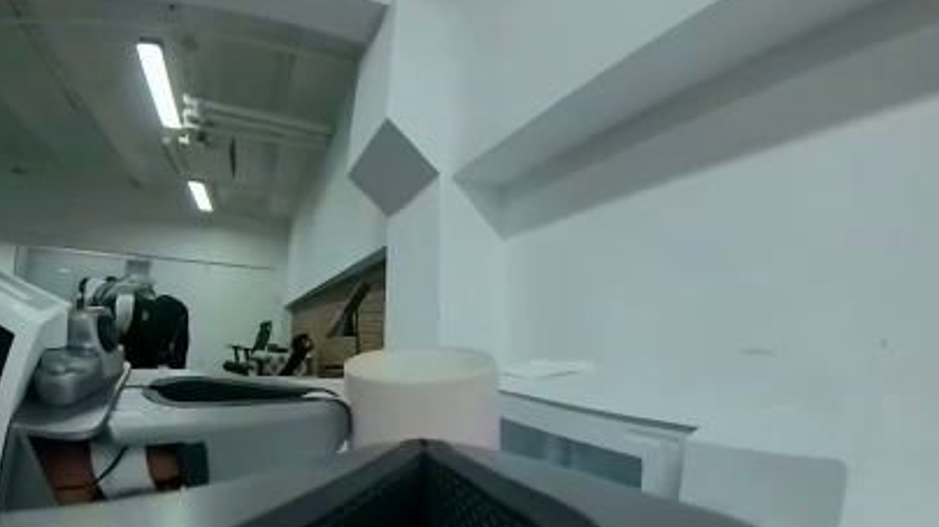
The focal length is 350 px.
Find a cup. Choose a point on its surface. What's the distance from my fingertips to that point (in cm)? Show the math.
Where the fingertips would meet: pixel (413, 438), depth ≈ 10.7 cm
Cup: pixel (421, 398), depth ≈ 15.8 cm
Ahead = object depth - fingertip depth = 15.8 - 10.7 = 5.1 cm
Right of the fingertips ≈ 0.1 cm
Down from the fingertips ≈ 0.5 cm
Distance = √(ahead² + right² + down²) = √(5.1² + 0.1² + 0.5²) = 5.1 cm
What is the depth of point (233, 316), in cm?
492.6
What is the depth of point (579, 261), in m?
0.715
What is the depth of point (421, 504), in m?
0.097
